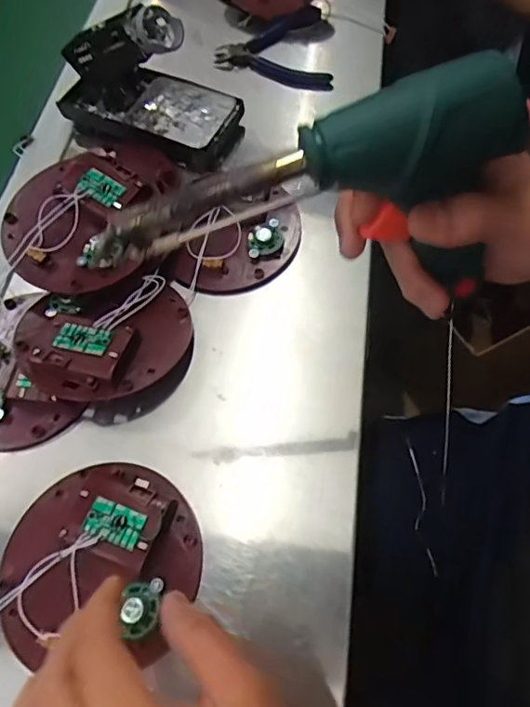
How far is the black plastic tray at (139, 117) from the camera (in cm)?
52.2
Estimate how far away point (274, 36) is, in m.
0.57
